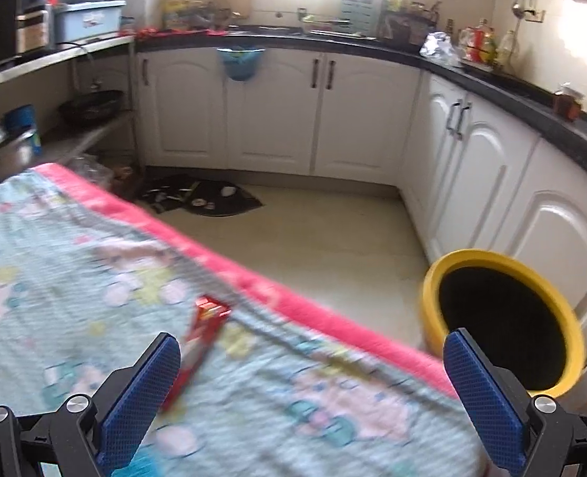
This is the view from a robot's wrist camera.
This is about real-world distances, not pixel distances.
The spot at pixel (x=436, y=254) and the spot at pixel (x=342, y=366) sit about 90.0 cm from each other.
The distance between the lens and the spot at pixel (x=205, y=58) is 118.5 cm.
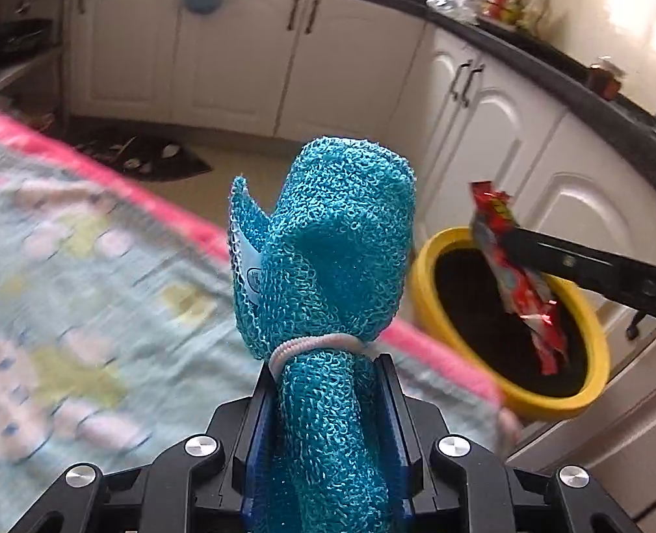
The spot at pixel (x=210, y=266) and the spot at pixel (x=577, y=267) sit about 22.5 cm from each other.
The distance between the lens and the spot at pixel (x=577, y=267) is 16.0 cm.
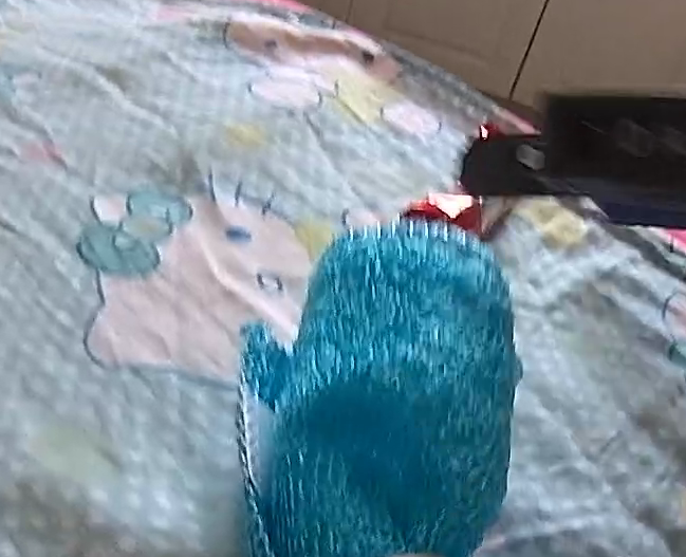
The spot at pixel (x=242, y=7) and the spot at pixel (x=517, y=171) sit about 23.7 cm from each other.
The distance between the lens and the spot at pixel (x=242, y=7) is 34.5 cm.
